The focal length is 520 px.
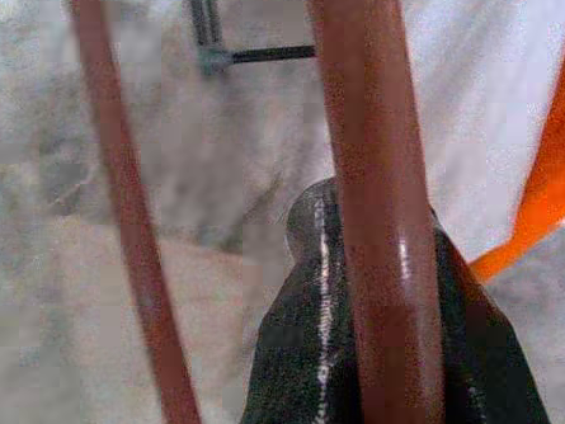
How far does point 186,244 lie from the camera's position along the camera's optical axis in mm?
835

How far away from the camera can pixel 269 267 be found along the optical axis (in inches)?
32.11

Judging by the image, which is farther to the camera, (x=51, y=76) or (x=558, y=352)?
(x=51, y=76)

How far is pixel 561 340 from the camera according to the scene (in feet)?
2.527

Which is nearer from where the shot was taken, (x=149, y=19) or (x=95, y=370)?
(x=95, y=370)

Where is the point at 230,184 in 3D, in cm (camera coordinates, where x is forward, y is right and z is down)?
(87.7, -8.6, -4.6)

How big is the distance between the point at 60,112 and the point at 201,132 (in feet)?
0.834

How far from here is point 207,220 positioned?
2.793 feet

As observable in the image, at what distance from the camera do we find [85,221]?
2.805 feet

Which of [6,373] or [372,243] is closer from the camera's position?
[372,243]

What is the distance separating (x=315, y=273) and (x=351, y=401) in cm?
1.9

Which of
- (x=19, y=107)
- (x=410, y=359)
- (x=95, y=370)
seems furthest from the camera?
(x=19, y=107)

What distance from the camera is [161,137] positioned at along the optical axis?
918 mm

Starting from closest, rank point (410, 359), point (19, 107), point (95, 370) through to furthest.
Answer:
point (410, 359)
point (95, 370)
point (19, 107)

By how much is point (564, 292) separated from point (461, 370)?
87.0 cm

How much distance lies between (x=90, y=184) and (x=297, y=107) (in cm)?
37.9

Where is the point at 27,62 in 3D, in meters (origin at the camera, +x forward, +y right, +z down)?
(0.991, -0.472, -0.277)

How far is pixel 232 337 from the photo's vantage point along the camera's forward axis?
2.529ft

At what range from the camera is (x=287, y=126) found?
925mm

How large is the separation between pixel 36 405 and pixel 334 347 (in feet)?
2.608

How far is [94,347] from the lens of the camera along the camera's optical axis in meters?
0.768

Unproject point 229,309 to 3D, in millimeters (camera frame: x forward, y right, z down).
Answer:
(789, -79, 146)
